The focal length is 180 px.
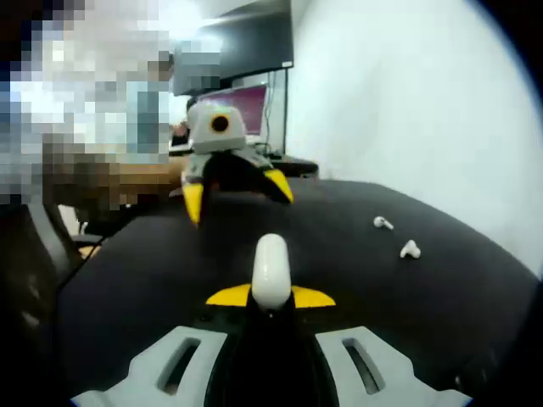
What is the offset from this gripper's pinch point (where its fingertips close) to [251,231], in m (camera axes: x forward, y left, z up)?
(0.093, 0.036, 0.021)

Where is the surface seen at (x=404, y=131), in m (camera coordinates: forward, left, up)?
(0.453, -0.456, 0.252)

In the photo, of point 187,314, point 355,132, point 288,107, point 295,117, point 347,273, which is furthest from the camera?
point 288,107

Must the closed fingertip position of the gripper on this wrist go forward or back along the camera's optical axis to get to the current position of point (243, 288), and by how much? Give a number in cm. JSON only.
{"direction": "back", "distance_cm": 2.9}

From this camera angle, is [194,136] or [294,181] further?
[294,181]

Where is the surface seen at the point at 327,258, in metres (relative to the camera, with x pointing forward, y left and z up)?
(0.168, -0.056, -0.054)

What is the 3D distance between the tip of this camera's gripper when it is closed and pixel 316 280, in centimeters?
2.9

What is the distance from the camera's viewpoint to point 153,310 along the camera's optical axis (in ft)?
0.290

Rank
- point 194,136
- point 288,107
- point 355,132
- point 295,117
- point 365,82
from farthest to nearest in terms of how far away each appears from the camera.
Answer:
point 288,107
point 295,117
point 355,132
point 365,82
point 194,136

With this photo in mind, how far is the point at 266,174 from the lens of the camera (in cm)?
20.5

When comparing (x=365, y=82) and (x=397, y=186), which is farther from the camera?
(x=365, y=82)

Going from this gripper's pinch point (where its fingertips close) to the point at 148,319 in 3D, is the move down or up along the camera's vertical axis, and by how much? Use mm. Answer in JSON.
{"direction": "down", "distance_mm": 22}

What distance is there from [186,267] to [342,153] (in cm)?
96.8

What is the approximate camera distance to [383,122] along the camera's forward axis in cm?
55.6

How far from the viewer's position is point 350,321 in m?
0.063

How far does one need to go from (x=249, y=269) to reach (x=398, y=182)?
1.999ft

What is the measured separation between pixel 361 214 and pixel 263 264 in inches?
9.61

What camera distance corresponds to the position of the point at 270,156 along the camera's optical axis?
1383 millimetres

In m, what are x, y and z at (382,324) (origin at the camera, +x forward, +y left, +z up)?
(0.084, -0.075, -0.082)

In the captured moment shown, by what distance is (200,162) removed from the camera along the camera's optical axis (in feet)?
0.721

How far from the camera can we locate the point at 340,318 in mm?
66

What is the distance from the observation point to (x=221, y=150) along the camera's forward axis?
245 mm

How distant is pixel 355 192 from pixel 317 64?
1.249 m

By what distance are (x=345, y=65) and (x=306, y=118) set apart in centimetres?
74.0

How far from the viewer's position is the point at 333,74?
862mm

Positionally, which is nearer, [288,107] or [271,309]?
[271,309]

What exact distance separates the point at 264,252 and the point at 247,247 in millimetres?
72
